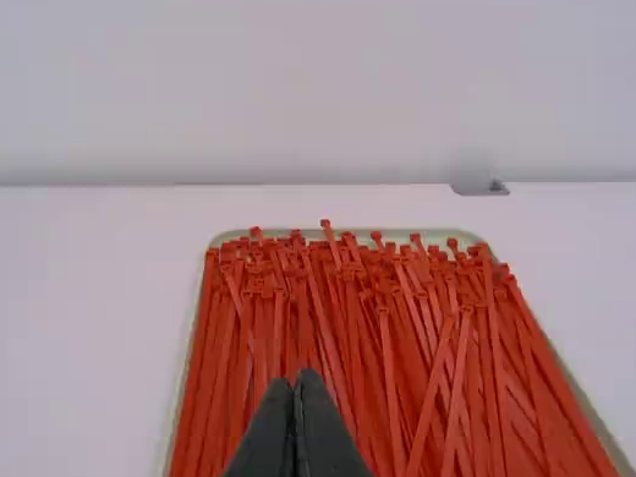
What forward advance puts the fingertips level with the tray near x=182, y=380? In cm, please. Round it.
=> The approach-axis offset between the TCP and the tray near x=182, y=380 is 17 centimeters.
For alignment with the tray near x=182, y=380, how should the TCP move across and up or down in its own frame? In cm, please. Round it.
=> The in-plane displacement from the gripper axis to the tray near x=182, y=380 amounts to 7 centimeters to the left and 16 centimeters down.
